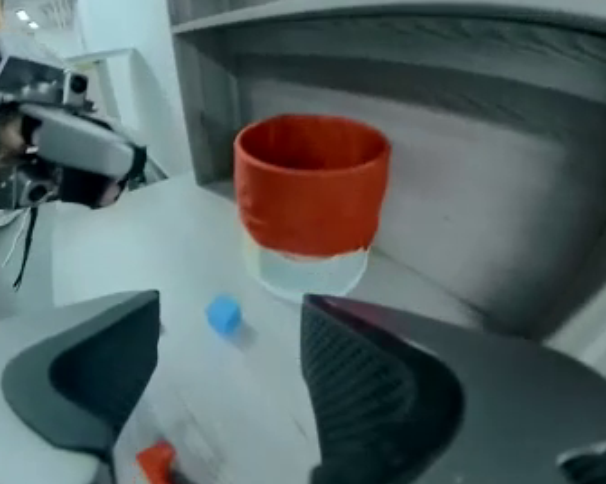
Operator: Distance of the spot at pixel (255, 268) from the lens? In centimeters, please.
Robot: 36.8 centimeters.
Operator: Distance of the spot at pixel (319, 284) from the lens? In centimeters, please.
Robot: 34.4 centimeters.
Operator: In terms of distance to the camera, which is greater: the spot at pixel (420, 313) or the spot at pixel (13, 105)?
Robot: The spot at pixel (420, 313).
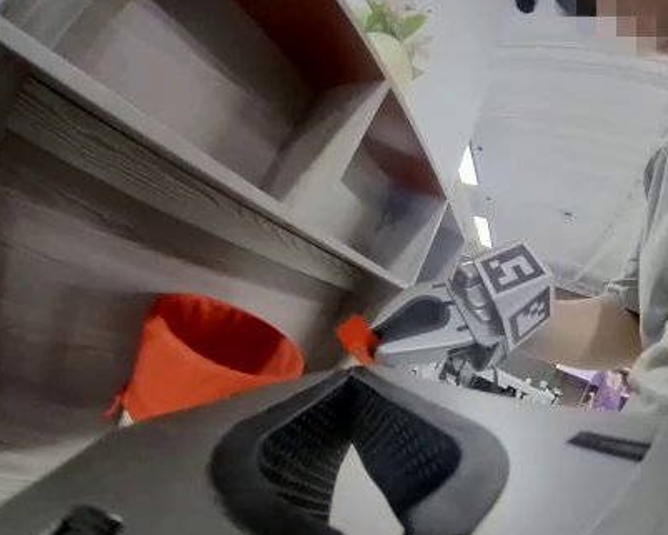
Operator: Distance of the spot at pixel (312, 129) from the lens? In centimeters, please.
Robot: 30.8 centimeters.
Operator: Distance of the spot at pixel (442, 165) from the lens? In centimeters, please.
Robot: 72.8 centimeters.
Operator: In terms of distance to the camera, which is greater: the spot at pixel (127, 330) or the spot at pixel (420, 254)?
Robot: The spot at pixel (420, 254).
